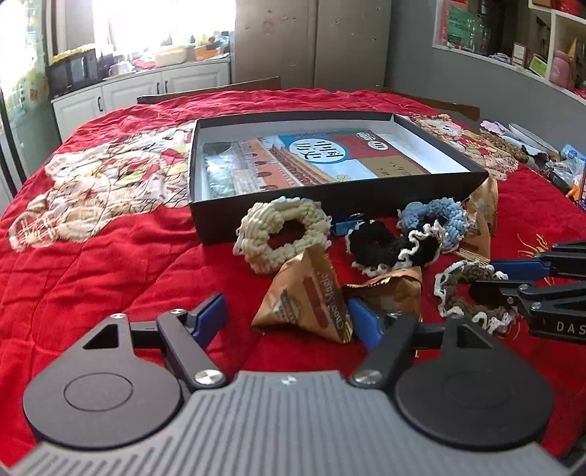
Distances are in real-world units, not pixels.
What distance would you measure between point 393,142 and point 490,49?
3.920ft

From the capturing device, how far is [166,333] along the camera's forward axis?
0.082m

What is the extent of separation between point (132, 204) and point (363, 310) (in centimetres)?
24.2

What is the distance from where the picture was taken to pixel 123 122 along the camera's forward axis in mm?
455

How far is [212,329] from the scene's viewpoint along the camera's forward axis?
118mm

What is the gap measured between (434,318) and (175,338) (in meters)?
0.154

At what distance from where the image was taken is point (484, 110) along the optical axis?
0.877m

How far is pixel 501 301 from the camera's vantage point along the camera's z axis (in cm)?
14.8

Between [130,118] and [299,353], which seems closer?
[299,353]

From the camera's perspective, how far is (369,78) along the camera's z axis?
1.410 metres

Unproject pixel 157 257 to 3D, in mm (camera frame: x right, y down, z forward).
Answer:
(-103, 19, 194)

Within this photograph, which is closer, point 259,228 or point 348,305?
point 348,305

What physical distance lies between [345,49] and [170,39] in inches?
52.44

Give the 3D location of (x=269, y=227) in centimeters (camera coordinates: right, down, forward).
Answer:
(-1.3, -0.4, 17.3)

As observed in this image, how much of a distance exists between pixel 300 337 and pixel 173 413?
0.357 feet

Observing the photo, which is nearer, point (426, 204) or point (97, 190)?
point (426, 204)

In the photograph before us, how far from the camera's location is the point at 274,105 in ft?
1.704

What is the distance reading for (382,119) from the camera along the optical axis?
40.7cm

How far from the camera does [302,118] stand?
1.227 feet

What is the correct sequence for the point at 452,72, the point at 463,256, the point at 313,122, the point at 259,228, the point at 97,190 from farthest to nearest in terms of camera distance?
the point at 452,72, the point at 313,122, the point at 97,190, the point at 463,256, the point at 259,228

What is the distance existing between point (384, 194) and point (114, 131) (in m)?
0.499

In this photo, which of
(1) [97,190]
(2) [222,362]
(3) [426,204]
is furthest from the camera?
(1) [97,190]

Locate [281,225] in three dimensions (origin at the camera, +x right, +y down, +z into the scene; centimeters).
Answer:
(-0.6, -0.5, 18.6)
